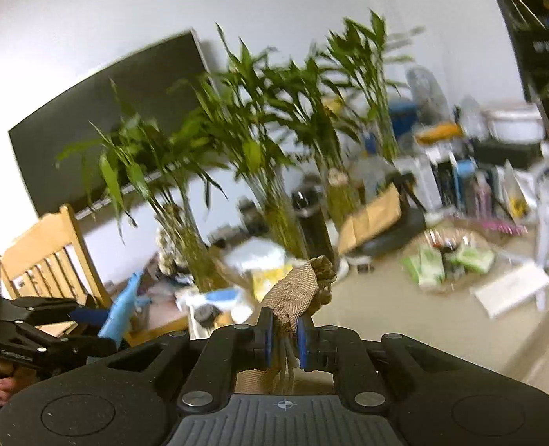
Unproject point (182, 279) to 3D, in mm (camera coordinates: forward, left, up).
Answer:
(1014, 333, -199)

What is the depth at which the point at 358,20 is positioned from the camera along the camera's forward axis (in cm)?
130.1

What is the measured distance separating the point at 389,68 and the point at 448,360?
70.46 inches

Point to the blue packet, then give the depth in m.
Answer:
(122, 306), 0.241 m

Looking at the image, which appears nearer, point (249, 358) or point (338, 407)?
point (338, 407)

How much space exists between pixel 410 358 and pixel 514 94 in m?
1.524

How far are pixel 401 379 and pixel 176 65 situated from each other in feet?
4.269

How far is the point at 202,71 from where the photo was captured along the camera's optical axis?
1.105m

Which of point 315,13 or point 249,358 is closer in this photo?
point 249,358

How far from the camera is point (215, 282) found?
822mm

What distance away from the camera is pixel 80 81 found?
0.942m

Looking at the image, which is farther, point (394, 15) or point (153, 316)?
point (394, 15)

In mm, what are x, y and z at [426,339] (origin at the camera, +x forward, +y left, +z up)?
(459, -279, -211)

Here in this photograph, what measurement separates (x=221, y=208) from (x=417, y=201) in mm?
846

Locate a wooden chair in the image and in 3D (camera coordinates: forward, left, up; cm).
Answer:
(50, 255), at (73.5, 71.7, -8.5)

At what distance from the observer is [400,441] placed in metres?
0.039

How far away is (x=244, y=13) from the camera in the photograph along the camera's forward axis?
1136 millimetres

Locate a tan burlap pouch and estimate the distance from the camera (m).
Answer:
(298, 290), 0.136 m

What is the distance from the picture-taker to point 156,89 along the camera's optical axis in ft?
3.493

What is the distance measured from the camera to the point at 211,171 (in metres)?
1.301
